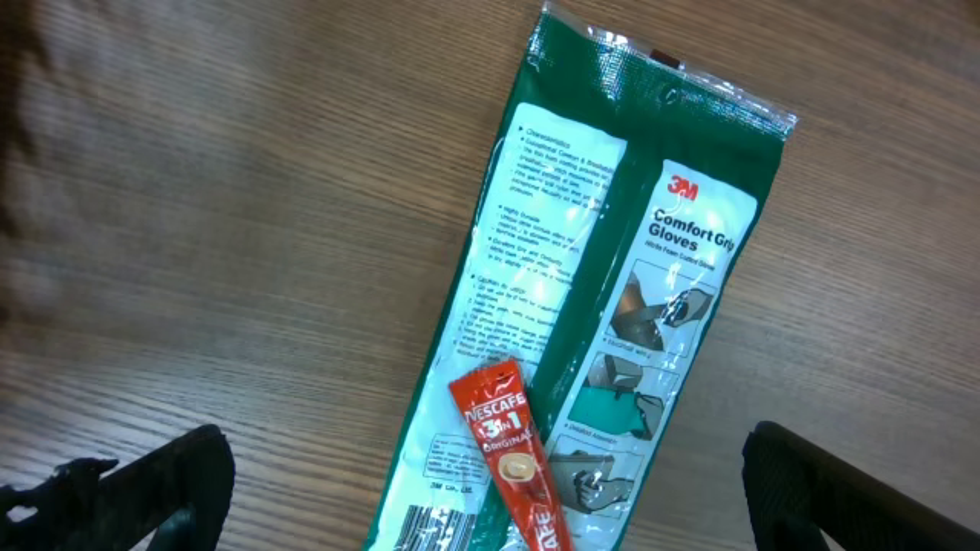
If the image were flipped top-to-bottom, would the red packet near 487,391 lie to the left or right of the package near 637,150?
Answer:
Left
Someone behind the camera is looking at the package. Which way should they turn their head to see the red packet near 487,391, left or right?
Answer:
Left
